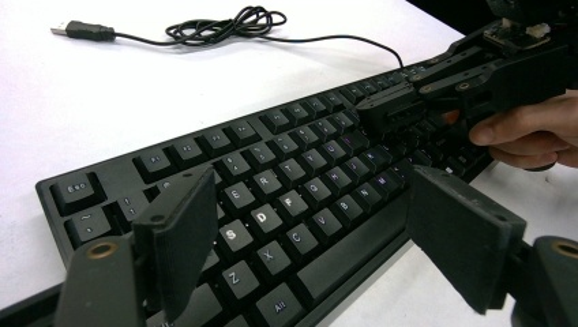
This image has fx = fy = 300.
Give the depth of point (x=381, y=285) relative to the camera. Give it in cm. Digits only.
=> 17.0
Less than 5.4 cm from the camera: is that where point (x=42, y=303) is?
=> no
Point (x=51, y=156) and point (x=205, y=290): which is further from the camera?
=> point (x=51, y=156)
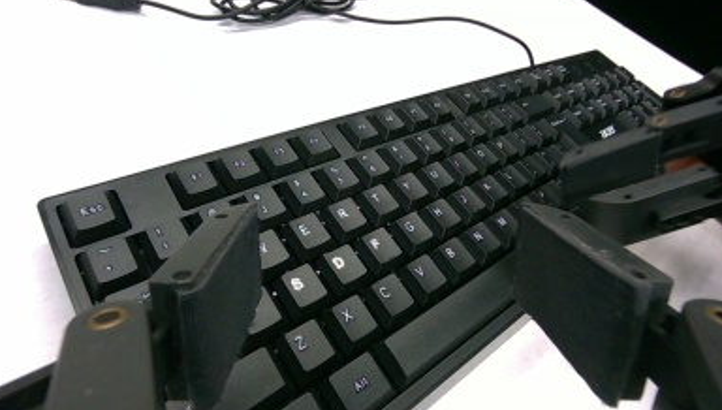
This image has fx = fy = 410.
Give the depth of point (x=305, y=170) relative to the camera. Give it in cm. Digits only.
=> 18.7
Less than 8.3 cm from the camera: is that where point (x=326, y=219) is?
=> no
Point (x=433, y=369) and point (x=74, y=72): which is further from the camera?
=> point (x=74, y=72)
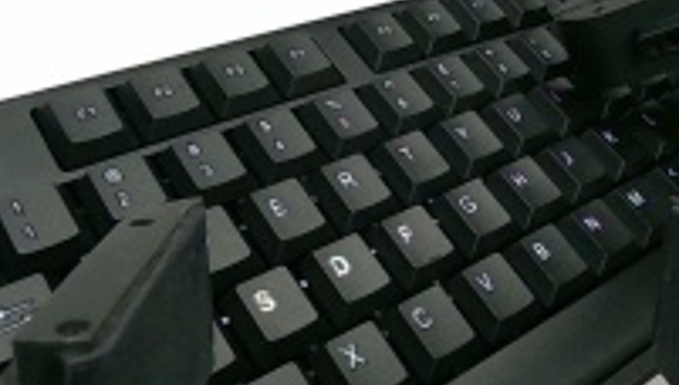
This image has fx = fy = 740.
Give the depth of point (x=325, y=281) relative to the camera. Give it in cm. Digits only.
=> 15.7
Less than 7 cm from the camera: is that where point (x=646, y=383) is?
=> no
Point (x=633, y=157) and point (x=261, y=143): which is further from the camera?
=> point (x=633, y=157)
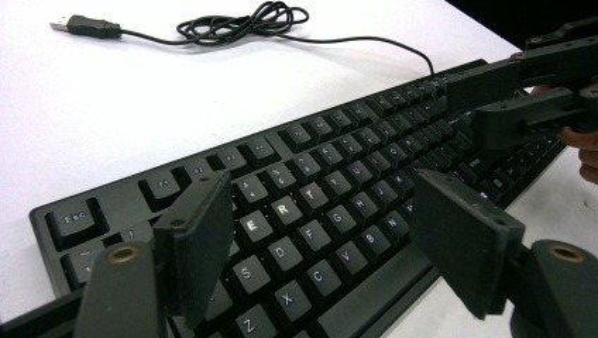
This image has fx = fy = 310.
Give the depth of point (x=124, y=83) relative to the camera. Give it in cm. Digits only.
=> 21.5
Less than 10 cm from the camera: is that where point (x=145, y=85) is?
=> no
Point (x=113, y=269) and point (x=205, y=185): which is further from the camera?
=> point (x=205, y=185)
